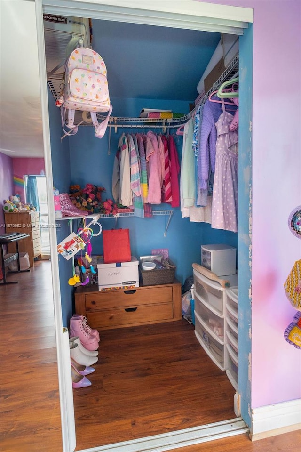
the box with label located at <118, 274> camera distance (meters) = 2.18
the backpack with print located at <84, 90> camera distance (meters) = 1.28
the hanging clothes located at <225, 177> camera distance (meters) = 1.54
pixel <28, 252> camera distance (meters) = 1.21
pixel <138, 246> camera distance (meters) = 2.55
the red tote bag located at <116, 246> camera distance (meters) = 2.20
